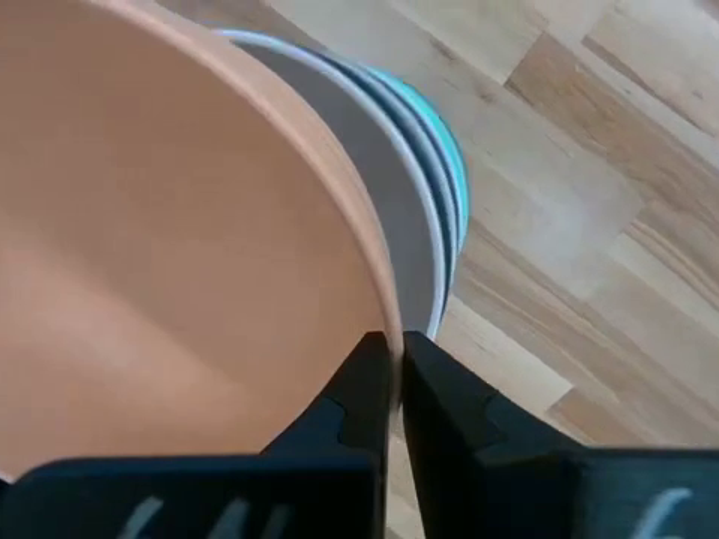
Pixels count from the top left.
farther from camera (pixel (339, 181) vs pixel (671, 154)): pixel (671, 154)
nearer the camera, pixel (501, 35) or pixel (226, 202): pixel (226, 202)
3D distance between pixel (607, 53) and pixel (68, 42): 0.30 m
depth to pixel (607, 53): 0.29 m
lens-to-pixel (101, 84) distance: 0.11 m
